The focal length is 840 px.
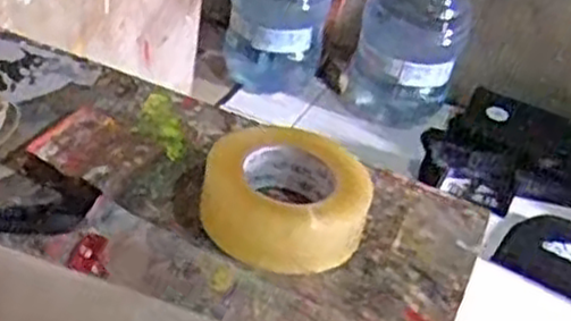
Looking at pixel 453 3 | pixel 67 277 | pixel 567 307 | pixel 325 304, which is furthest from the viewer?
pixel 453 3

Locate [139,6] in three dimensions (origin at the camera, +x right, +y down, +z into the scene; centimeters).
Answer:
(-20.9, -22.1, 118.2)

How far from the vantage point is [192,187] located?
724mm

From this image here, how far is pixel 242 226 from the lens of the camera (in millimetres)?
651

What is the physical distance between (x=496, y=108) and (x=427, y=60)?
0.185m

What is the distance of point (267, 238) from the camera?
65.3 centimetres

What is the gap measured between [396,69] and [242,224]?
131.2cm

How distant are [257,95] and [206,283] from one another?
1.447m

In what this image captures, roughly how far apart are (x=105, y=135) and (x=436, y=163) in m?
1.248

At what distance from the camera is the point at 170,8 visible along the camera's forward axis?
125.2cm

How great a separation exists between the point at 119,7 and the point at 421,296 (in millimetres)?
666

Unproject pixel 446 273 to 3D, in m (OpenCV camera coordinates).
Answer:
(0.127, 0.090, 0.687)

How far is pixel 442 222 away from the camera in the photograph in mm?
732

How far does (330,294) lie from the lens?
2.111 ft

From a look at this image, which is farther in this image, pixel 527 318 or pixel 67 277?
pixel 527 318

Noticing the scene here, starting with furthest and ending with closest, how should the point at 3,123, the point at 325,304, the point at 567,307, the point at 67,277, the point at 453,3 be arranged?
the point at 453,3
the point at 567,307
the point at 3,123
the point at 325,304
the point at 67,277

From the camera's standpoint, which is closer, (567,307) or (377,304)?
(377,304)

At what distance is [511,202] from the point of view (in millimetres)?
1820

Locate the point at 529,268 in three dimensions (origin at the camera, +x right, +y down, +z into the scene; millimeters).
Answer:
(468, 207, 1688)

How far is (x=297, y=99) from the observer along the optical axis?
6.754 ft

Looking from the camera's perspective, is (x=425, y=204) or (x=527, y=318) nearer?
(x=425, y=204)

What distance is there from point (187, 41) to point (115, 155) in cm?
67.7

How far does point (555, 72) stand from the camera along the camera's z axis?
80.28 inches
